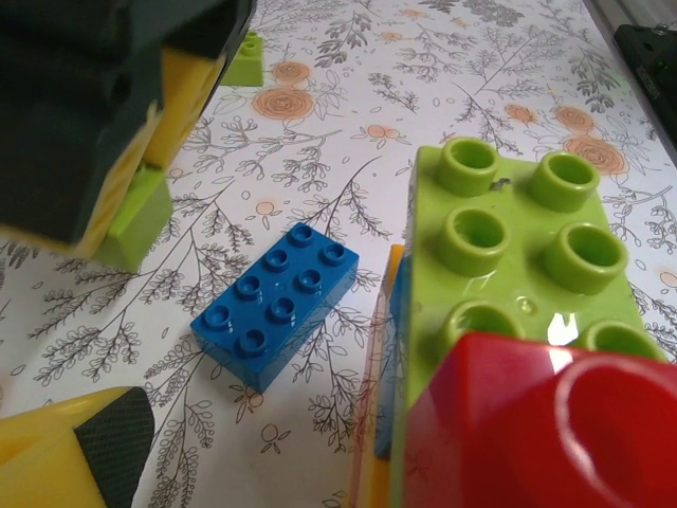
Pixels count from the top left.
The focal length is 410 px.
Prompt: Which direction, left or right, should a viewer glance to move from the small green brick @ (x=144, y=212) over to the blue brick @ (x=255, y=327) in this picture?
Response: Right.

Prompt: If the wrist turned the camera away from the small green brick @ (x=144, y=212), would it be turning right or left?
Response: Right.

